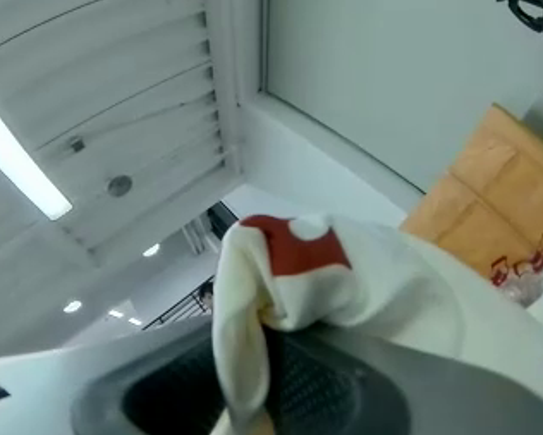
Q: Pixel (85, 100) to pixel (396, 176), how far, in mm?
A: Around 2030 millimetres, point to point.
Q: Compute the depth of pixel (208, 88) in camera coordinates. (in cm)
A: About 192.5 centimetres.
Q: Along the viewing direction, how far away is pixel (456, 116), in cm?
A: Around 105.3 centimetres.
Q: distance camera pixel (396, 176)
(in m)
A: It's about 1.526 metres away.
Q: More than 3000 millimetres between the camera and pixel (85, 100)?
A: no
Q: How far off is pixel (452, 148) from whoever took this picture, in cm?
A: I'd estimate 116.5 centimetres.
